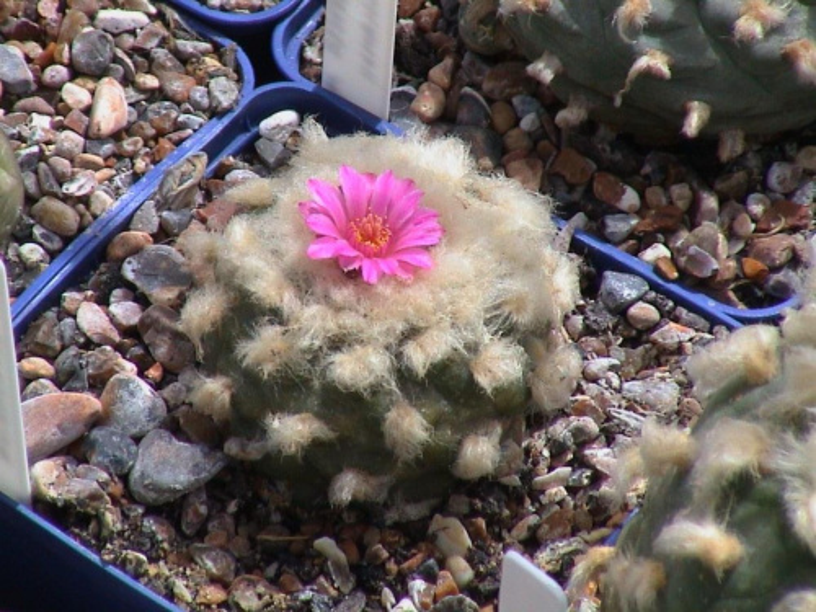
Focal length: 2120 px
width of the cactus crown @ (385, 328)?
About 2.8 inches
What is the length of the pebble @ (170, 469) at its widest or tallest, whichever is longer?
About 0.7 inches
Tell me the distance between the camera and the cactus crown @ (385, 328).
About 14.9 inches
